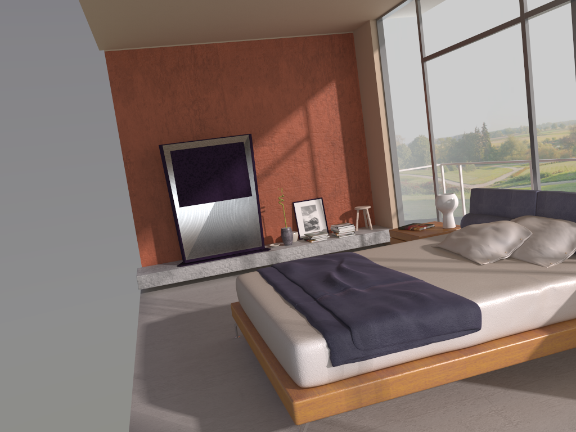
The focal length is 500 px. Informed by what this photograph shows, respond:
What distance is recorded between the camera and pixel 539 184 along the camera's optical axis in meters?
4.45

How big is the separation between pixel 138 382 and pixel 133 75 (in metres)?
4.32

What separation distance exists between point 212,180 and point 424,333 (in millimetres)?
4392

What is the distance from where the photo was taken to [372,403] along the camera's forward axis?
2.55 m

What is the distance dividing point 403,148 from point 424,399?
21.6 m

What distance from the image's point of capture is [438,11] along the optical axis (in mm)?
21946

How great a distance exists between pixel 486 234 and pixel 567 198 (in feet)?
2.03

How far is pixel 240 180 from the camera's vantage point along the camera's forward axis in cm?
662

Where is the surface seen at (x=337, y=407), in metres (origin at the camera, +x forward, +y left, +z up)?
(2.50, -0.25, -0.96)

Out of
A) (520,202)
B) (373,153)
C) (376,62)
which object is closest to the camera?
(520,202)

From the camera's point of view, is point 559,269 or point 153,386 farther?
point 153,386

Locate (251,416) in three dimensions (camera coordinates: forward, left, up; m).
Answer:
(2.96, 0.22, -1.19)

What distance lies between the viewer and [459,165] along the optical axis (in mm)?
6808

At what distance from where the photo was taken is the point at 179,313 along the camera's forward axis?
5328 mm

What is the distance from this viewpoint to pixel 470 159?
2241cm

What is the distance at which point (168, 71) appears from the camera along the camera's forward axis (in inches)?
263

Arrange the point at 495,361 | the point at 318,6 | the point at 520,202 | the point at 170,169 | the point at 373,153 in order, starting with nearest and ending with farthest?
1. the point at 495,361
2. the point at 520,202
3. the point at 318,6
4. the point at 170,169
5. the point at 373,153

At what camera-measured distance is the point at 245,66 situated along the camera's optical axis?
22.8ft

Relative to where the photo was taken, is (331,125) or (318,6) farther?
(331,125)

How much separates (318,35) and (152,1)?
2.95 m

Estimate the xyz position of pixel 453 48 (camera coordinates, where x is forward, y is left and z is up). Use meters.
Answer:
(5.34, -1.77, 1.80)

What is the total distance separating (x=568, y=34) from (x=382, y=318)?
22068 mm

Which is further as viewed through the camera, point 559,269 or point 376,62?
point 376,62
